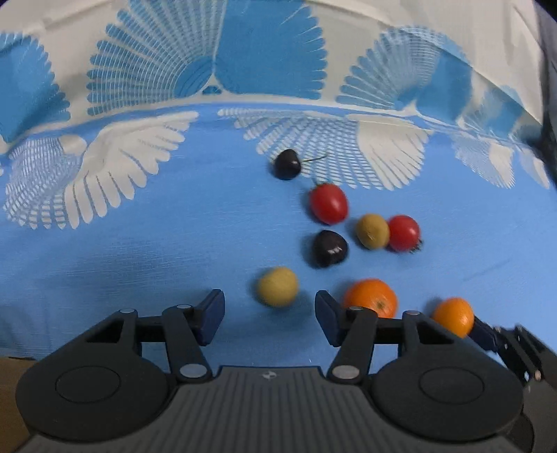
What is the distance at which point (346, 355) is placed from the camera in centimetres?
6.8

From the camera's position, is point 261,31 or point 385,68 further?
point 385,68

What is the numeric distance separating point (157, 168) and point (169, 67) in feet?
0.37

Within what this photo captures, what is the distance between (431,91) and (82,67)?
465 mm

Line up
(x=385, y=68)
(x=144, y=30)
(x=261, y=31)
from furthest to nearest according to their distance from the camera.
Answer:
(x=385, y=68) > (x=261, y=31) > (x=144, y=30)

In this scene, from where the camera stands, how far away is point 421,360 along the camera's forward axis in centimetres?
5.7

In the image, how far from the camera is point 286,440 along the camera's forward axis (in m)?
0.04

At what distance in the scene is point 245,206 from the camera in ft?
0.67

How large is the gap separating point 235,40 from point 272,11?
51 millimetres

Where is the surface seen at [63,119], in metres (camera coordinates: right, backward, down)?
(-0.234, -0.200, -0.127)

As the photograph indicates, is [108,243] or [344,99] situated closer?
[108,243]

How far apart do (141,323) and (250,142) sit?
0.646 ft

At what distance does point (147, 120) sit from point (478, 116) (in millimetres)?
569

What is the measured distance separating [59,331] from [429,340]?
0.22 m

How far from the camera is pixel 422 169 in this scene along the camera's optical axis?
270 mm

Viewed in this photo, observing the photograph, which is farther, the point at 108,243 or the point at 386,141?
the point at 386,141

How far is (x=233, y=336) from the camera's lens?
0.16 metres

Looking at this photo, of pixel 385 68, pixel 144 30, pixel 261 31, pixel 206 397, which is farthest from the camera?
pixel 385 68

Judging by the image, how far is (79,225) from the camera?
174 mm

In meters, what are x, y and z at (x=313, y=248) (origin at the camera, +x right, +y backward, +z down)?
(0.031, -0.185, 0.011)

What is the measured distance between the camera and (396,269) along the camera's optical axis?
0.20m

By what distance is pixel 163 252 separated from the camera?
0.18 metres

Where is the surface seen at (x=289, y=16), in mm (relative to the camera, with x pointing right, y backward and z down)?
(18, -201, -227)
